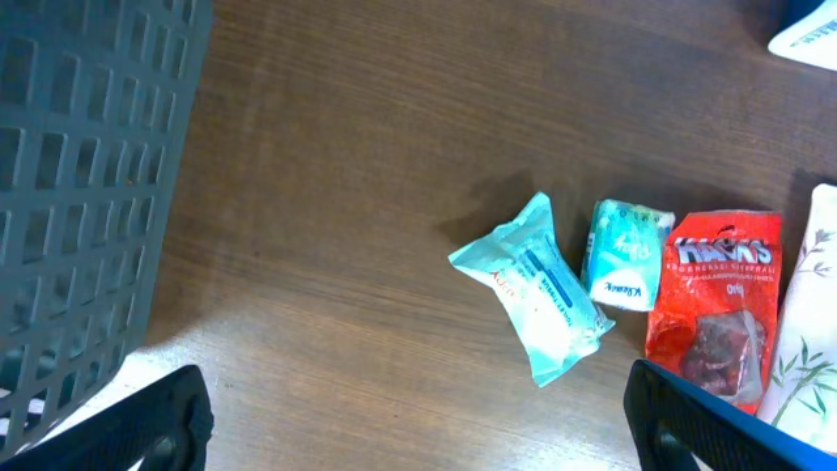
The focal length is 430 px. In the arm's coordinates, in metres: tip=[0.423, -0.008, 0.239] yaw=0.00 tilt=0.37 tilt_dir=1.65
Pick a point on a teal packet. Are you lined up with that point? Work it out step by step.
Teal packet: pixel (513, 261)
Going straight down, the gripper lands at: (428, 251)
Offset right in the image ~ 0.061 m
Offset up in the image ~ -0.001 m
Image right, in the arm's axes = (cos(yaw), sin(yaw)) = (cos(0.00), sin(0.00)) = (1.000, 0.000)
Image up, in the arm's axes = (-sin(yaw), cos(yaw)) = (0.000, 1.000)
Move = offset right * image right + offset up * image up = 0.061 * (1.000, 0.000) + (-0.001) * (0.000, 1.000) = (0.061, -0.001) m
Goal = tip + move = (0.423, -0.008) + (0.061, -0.001) = (0.484, -0.009) m
Distance to move = sqrt(0.061**2 + (-0.001)**2) = 0.061 m
Lined up (within 0.02 m)? 0.061 >= 0.02, so no
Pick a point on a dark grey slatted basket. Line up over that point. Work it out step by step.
Dark grey slatted basket: pixel (102, 56)
Going straight down, the gripper lands at: (428, 251)
Offset right in the image ~ -0.164 m
Offset up in the image ~ 0.112 m
Image right, in the arm's axes = (cos(yaw), sin(yaw)) = (cos(0.00), sin(0.00)) = (1.000, 0.000)
Image up, in the arm's axes = (-sin(yaw), cos(yaw)) = (0.000, 1.000)
Move = offset right * image right + offset up * image up = -0.164 * (1.000, 0.000) + 0.112 * (0.000, 1.000) = (-0.164, 0.112) m
Goal = tip + move = (0.423, -0.008) + (-0.164, 0.112) = (0.259, 0.104) m
Distance to move = sqrt((-0.164)**2 + 0.112**2) = 0.199 m
Already lined up (within 0.02 m)? 0.199 >= 0.02, so no
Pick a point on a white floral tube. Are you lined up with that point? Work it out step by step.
White floral tube: pixel (798, 407)
Going straight down, the gripper lands at: (428, 251)
Offset right in the image ~ 0.271 m
Offset up in the image ~ -0.106 m
Image right, in the arm's axes = (cos(yaw), sin(yaw)) = (cos(0.00), sin(0.00)) = (1.000, 0.000)
Image up, in the arm's axes = (-sin(yaw), cos(yaw)) = (0.000, 1.000)
Move = offset right * image right + offset up * image up = 0.271 * (1.000, 0.000) + (-0.106) * (0.000, 1.000) = (0.271, -0.106) m
Goal = tip + move = (0.423, -0.008) + (0.271, -0.106) = (0.694, -0.114) m
Distance to move = sqrt(0.271**2 + (-0.106)**2) = 0.291 m
Lined up (within 0.02 m)? 0.291 >= 0.02, so no
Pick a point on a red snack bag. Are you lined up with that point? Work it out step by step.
Red snack bag: pixel (713, 314)
Going straight down, the gripper lands at: (428, 251)
Offset right in the image ~ 0.207 m
Offset up in the image ~ -0.039 m
Image right, in the arm's axes = (cos(yaw), sin(yaw)) = (cos(0.00), sin(0.00)) = (1.000, 0.000)
Image up, in the arm's axes = (-sin(yaw), cos(yaw)) = (0.000, 1.000)
Move = offset right * image right + offset up * image up = 0.207 * (1.000, 0.000) + (-0.039) * (0.000, 1.000) = (0.207, -0.039) m
Goal = tip + move = (0.423, -0.008) + (0.207, -0.039) = (0.630, -0.047) m
Distance to move = sqrt(0.207**2 + (-0.039)**2) = 0.211 m
Lined up (within 0.02 m)? 0.211 >= 0.02, so no
